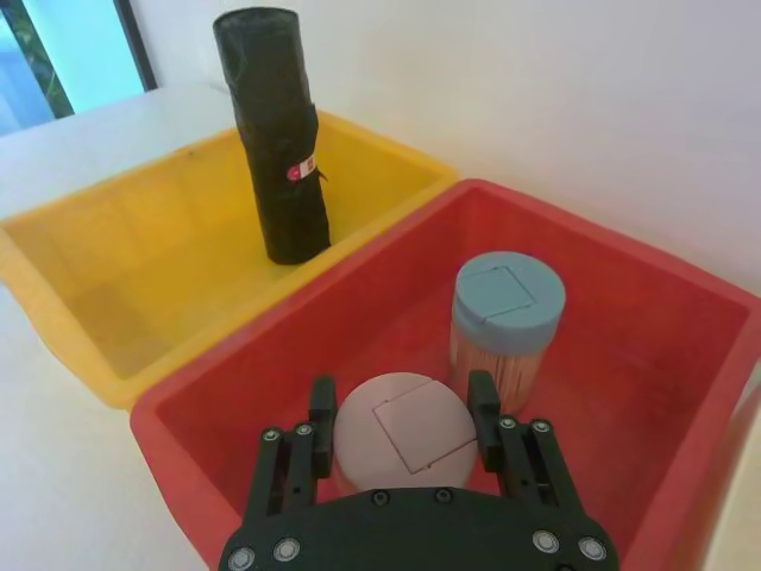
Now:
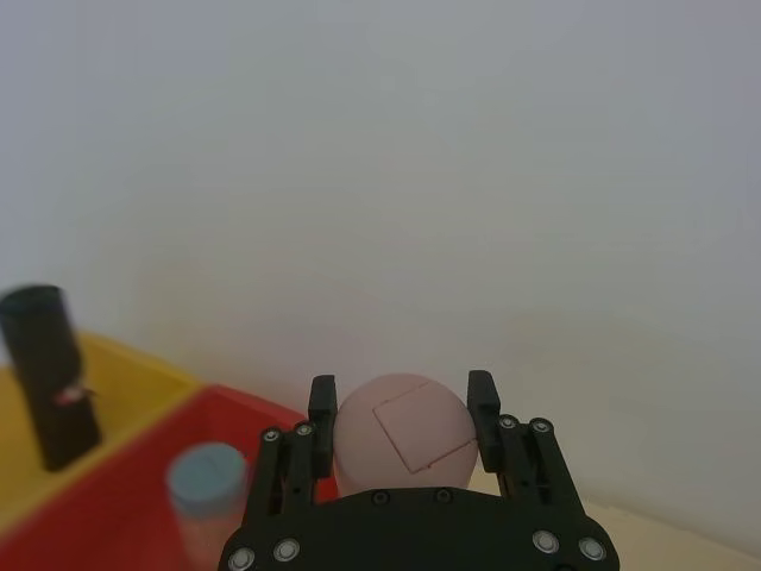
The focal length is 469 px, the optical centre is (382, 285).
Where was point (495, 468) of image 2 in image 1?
on the gripper
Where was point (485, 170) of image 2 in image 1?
out of view
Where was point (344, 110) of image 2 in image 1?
out of view
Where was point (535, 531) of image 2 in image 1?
on the gripper
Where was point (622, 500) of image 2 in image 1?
out of view
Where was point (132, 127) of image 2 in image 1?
out of view
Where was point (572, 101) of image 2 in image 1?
out of view
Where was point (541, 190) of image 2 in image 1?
out of view
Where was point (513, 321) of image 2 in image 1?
out of view
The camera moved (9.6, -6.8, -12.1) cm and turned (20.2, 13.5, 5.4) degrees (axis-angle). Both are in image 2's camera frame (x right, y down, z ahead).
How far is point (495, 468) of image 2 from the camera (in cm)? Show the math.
Match in image 1: it moves with the camera, so can't triangulate
Depth by eye ≈ 14.7 cm
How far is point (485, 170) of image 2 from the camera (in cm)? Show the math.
Match in image 1: out of view, so can't triangulate
Depth by eye ≈ 32.2 cm
